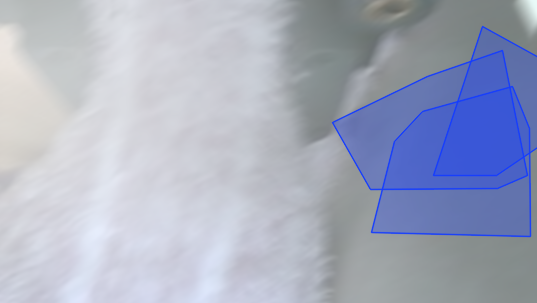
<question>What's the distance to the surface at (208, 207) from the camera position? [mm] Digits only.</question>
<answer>82</answer>
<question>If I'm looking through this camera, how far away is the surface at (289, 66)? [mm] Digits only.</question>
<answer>84</answer>
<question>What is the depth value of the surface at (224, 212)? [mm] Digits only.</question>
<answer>83</answer>
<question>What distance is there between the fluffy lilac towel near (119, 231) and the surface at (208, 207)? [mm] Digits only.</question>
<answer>13</answer>
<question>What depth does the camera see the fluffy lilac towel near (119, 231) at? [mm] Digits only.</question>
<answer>81</answer>
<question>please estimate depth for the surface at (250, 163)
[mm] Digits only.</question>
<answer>84</answer>
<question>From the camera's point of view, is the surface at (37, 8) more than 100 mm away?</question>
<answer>no</answer>
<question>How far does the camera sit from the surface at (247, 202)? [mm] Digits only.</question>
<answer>85</answer>
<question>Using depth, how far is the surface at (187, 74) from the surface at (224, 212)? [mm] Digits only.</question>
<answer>21</answer>
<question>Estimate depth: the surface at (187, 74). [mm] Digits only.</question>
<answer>79</answer>
